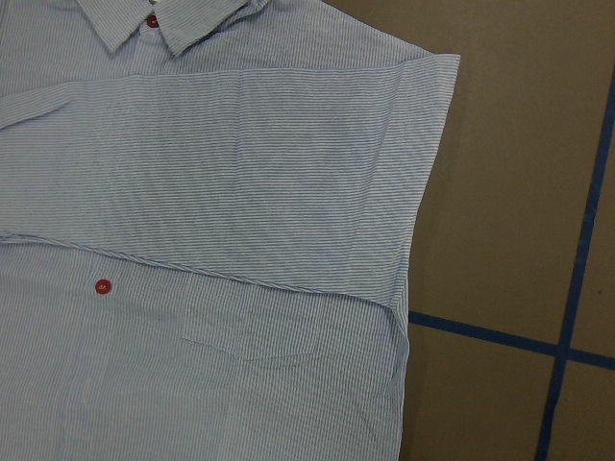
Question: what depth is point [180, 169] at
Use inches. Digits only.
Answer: 15.3

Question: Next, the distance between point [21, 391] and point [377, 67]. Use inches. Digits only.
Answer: 16.4

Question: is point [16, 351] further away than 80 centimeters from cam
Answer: no

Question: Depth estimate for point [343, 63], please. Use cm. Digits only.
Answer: 39.7

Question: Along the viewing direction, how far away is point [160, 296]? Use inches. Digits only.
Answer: 14.8

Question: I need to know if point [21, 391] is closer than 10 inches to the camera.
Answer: no

